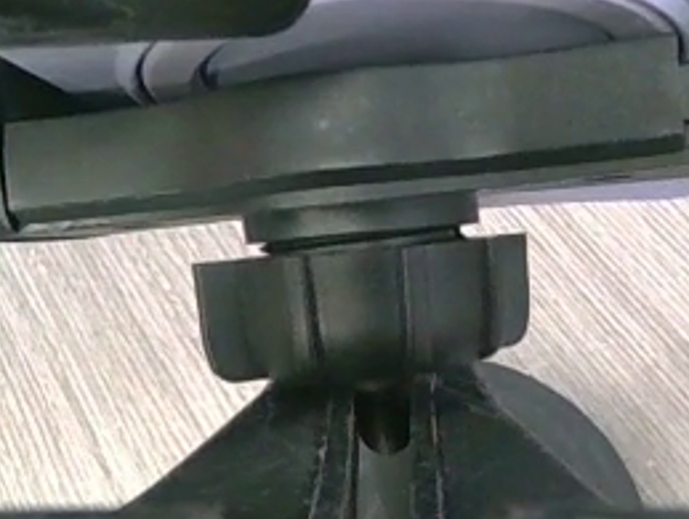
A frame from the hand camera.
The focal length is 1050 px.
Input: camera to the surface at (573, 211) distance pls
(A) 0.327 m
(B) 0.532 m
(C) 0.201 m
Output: A
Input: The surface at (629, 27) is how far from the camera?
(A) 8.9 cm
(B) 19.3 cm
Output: A
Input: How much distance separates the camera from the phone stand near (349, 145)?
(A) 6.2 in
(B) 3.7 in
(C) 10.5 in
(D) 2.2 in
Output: B
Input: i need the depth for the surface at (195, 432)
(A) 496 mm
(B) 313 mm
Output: B
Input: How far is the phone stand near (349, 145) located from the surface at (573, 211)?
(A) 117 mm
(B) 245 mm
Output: B
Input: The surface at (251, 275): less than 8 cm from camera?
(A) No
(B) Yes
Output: A
